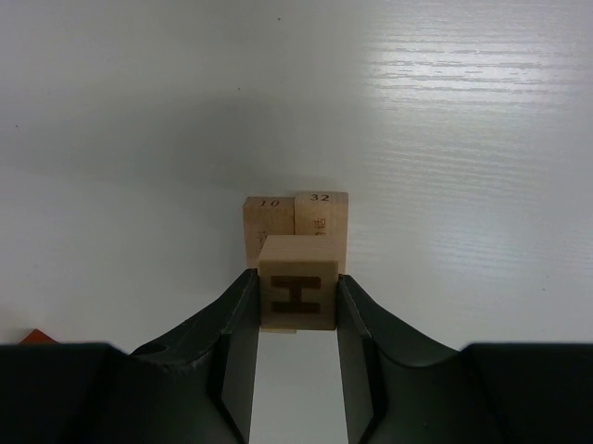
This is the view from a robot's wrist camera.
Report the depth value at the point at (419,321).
The image puts the point at (419,321) at a depth of 20.3 cm.
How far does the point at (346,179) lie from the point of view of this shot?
The scene depth at the point at (346,179) is 17.1 cm.
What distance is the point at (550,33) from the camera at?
Judging by eye, the point at (550,33) is 14.0 cm from the camera.
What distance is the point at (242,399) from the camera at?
Along the camera's viewing axis, the point at (242,399) is 9.9 cm out.
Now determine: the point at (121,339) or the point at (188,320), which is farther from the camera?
Between the point at (121,339) and the point at (188,320), the one lying at greater depth is the point at (121,339).
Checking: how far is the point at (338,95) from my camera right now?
In this image, the depth of the point at (338,95) is roughly 15.6 cm.
